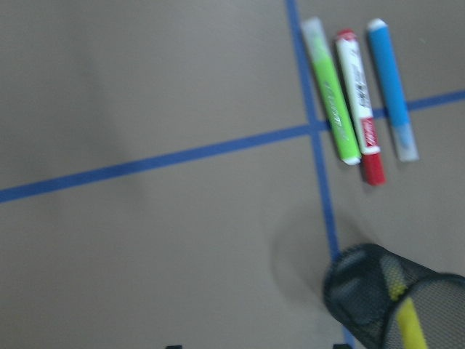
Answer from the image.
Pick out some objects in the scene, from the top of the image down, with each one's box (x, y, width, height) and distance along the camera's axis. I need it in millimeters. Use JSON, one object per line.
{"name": "green marker", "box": [302, 17, 59, 148], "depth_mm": 306}
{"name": "blue marker", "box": [368, 19, 51, 142], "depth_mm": 312}
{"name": "red and white marker", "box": [336, 29, 50, 156], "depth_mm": 304}
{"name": "yellow marker", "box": [380, 256, 48, 93], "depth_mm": 262}

